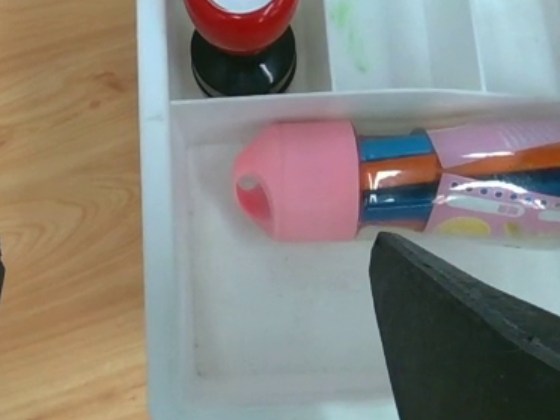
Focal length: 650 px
Carrying the white tray at pixel (459, 21) to the pink cap at pixel (297, 169) means a horizontal move to the left in the frame.
Vertical direction of the pink cap at pixel (297, 169) from the white tray at pixel (459, 21) in the frame: down
